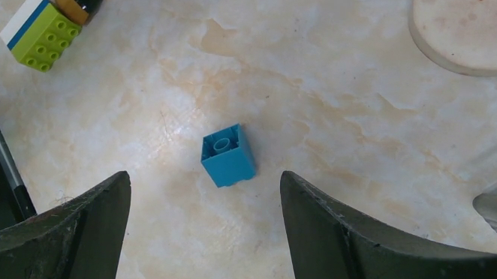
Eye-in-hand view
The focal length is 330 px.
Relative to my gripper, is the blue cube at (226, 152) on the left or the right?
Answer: Right
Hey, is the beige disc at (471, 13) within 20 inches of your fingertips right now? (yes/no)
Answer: Yes
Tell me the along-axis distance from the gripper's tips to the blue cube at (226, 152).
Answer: ~5.7 centimeters
